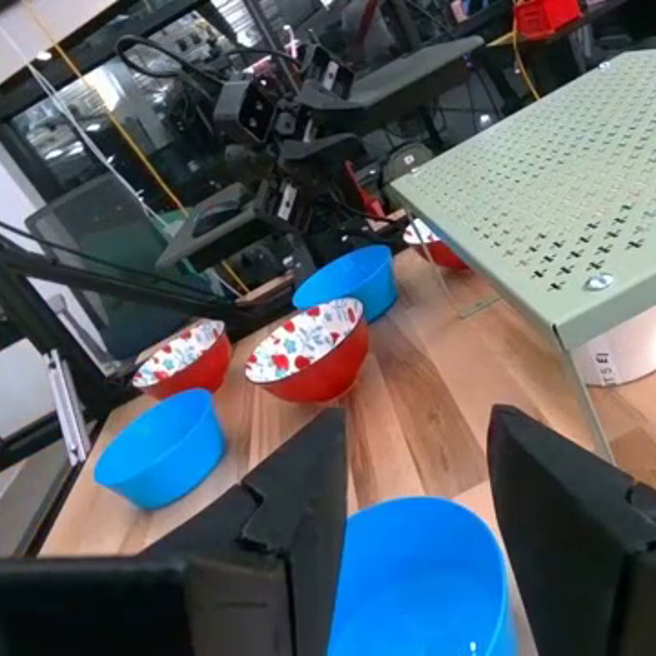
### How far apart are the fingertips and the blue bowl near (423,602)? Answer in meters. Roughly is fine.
0.22 metres.

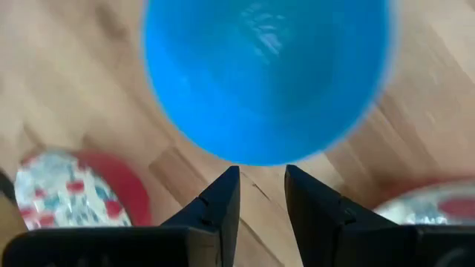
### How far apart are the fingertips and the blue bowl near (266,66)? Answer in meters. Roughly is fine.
0.08 metres.

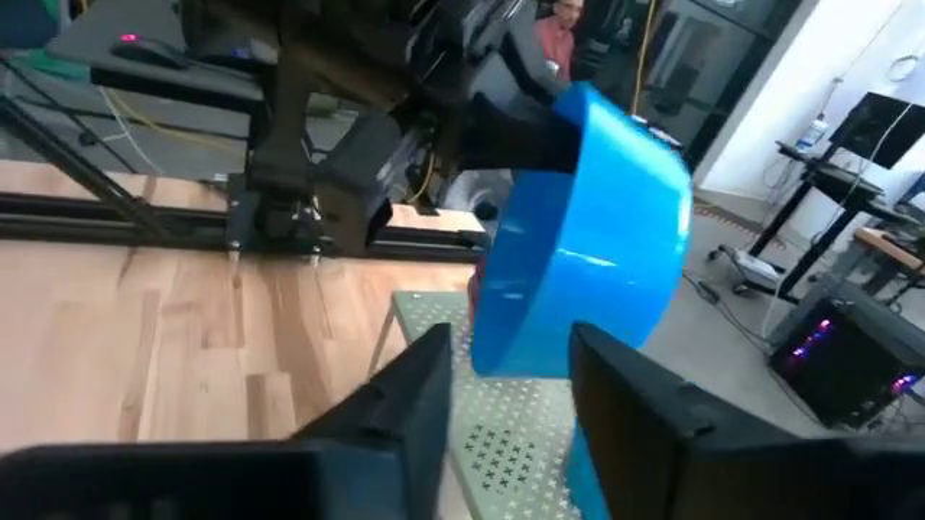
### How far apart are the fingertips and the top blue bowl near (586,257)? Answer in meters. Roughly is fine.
0.09 metres.

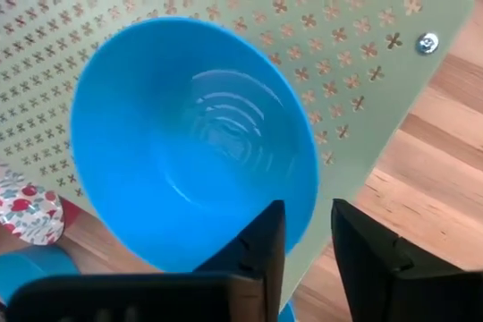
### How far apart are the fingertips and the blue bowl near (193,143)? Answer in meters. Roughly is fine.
0.08 metres.

